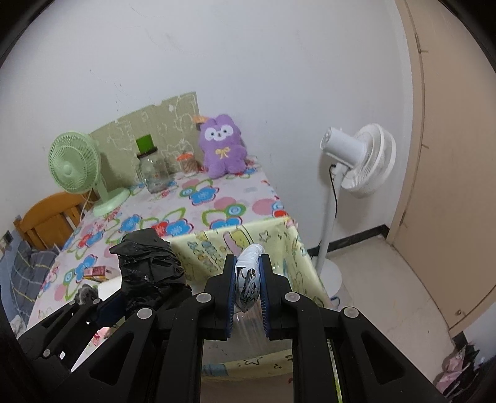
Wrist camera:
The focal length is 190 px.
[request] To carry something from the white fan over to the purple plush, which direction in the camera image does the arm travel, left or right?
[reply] Left
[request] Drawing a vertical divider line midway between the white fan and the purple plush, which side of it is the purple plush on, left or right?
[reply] Left
